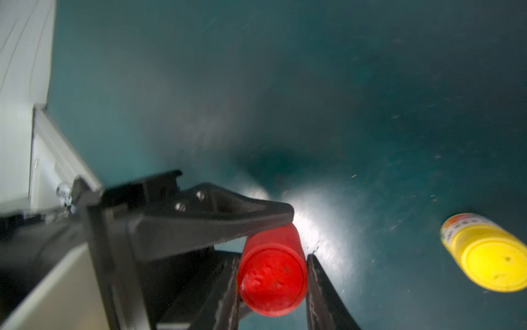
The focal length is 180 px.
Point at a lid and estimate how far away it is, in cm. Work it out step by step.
Position in the image: (271, 277)
Opposite edges: (246, 303), (298, 262)
Size in the image = √((298 - 246)² + (303 - 262)²) = 66 px
Physical size ≈ 2.9 cm
Distance = focal length · physical size / size in the image = 180 · 2.9 / 66 = 7.9 cm
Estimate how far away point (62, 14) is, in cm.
34.1
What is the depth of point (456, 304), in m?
0.153
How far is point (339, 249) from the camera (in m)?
0.187
